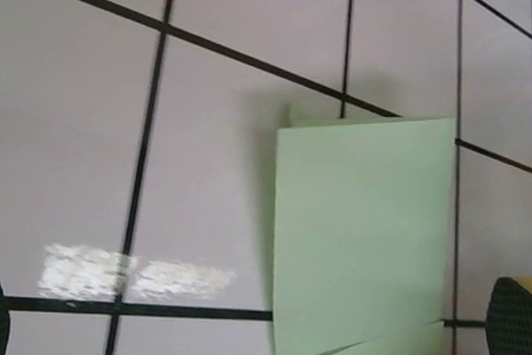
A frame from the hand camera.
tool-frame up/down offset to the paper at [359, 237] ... down by 3.6 in
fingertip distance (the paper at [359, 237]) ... 6.5 in
